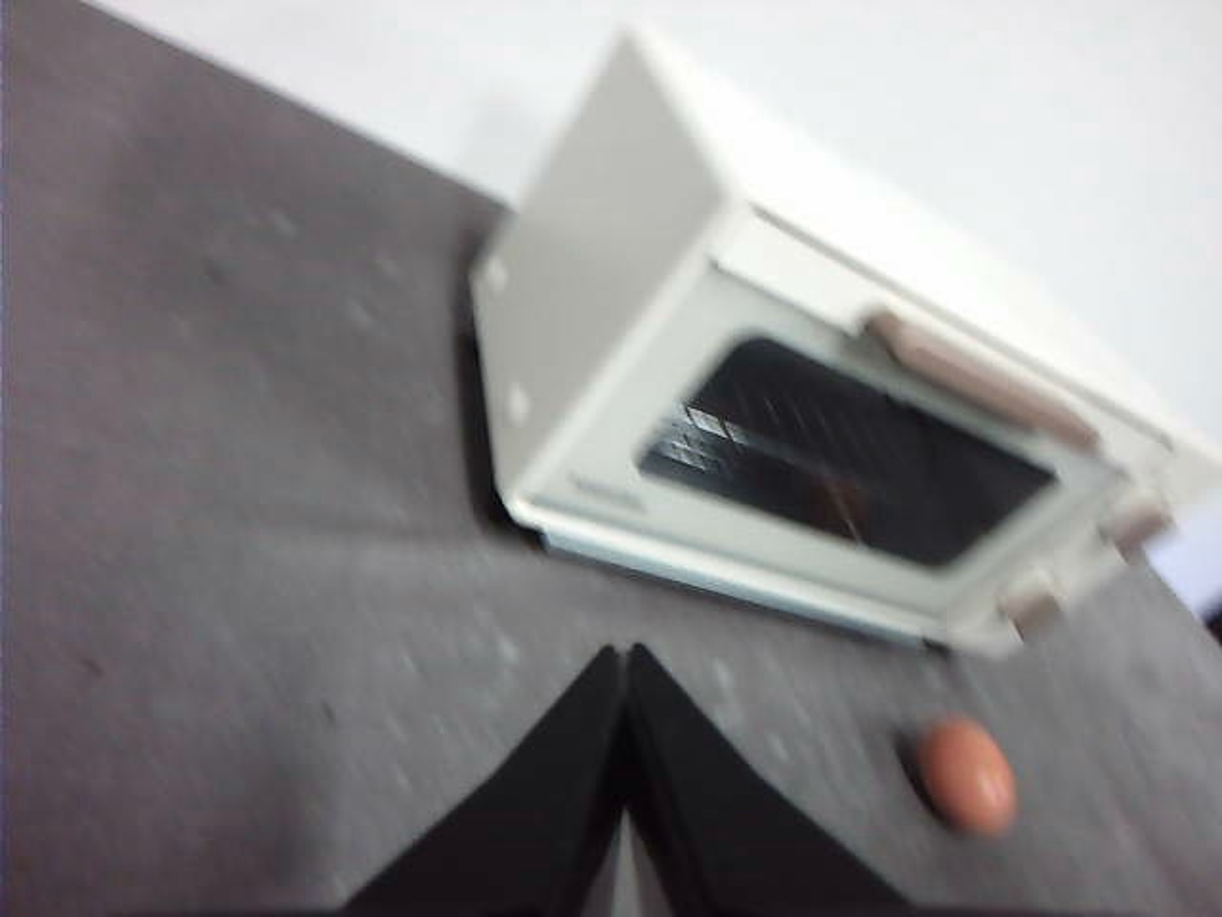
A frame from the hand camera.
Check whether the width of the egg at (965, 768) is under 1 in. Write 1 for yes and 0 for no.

0

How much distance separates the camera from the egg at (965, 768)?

445 mm.

